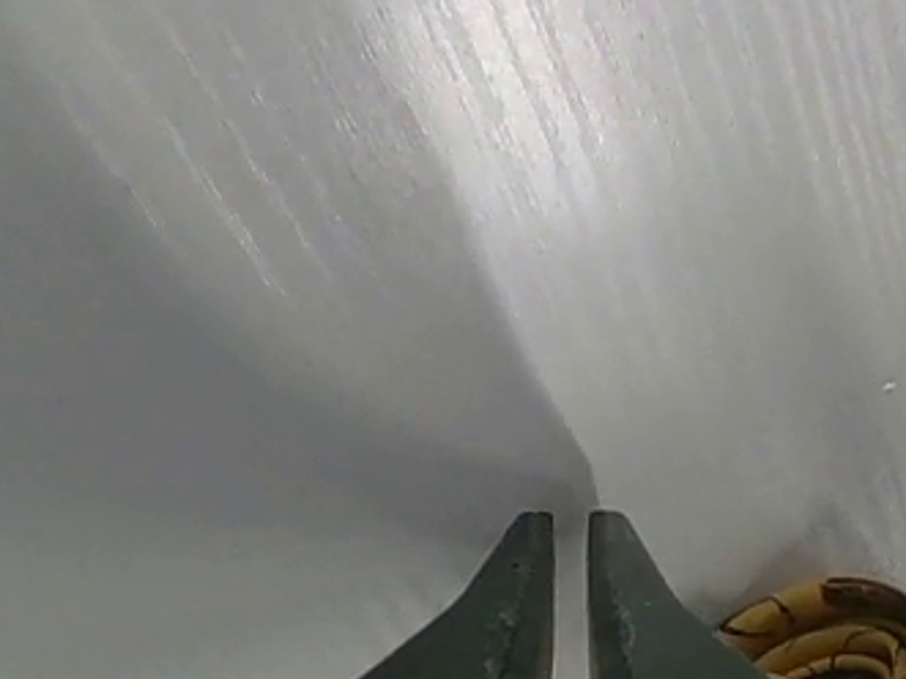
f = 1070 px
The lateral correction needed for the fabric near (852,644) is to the right.
